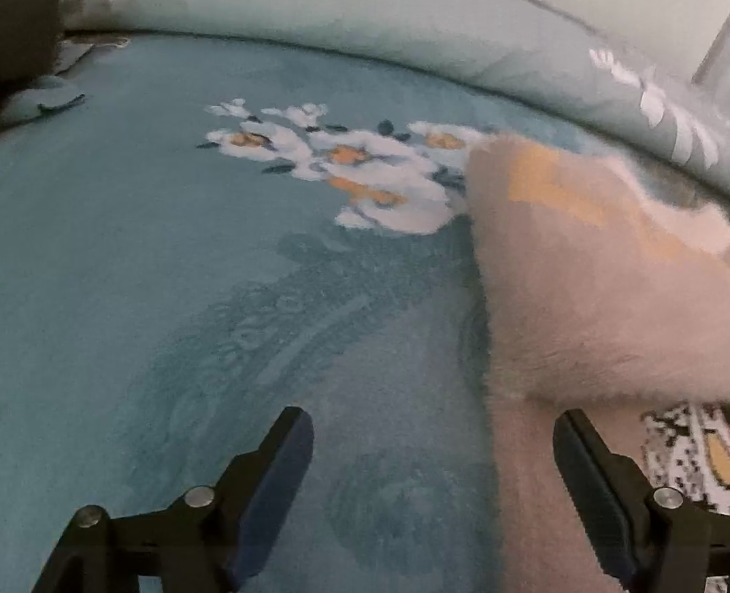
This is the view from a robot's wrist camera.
<question>The spot at <607, 385>: less than 20 centimetres from camera? Write 1 for yes and 0 for no.</question>
<answer>1</answer>
<question>Tell me if the spot at <412, 489> is beyond 6 centimetres from the camera. Write 1 for yes and 0 for no.</question>
<answer>1</answer>
<question>Need depth of the spot at <103, 358> from the camera.</question>
<answer>Approx. 13.7 centimetres</answer>
<question>Is the spot at <664, 1> further away from the camera than the spot at <557, 109>? Write 1 for yes and 0 for no.</question>
<answer>1</answer>
<question>Which lies at a shorter distance from the camera: the spot at <528, 322> or the spot at <520, 196>?</question>
<answer>The spot at <528, 322></answer>
<question>Calculate the distance from the spot at <607, 385> to the spot at <664, 1>.</question>
<answer>Approx. 175.6 centimetres</answer>
<question>Measure the straight-line distance from the spot at <520, 196> to the spot at <103, 358>.</question>
<answer>Approx. 18.4 centimetres</answer>
<question>Compute the norm of the vector from the spot at <528, 322> to the spot at <412, 489>.</question>
<answer>Approx. 7.0 centimetres</answer>
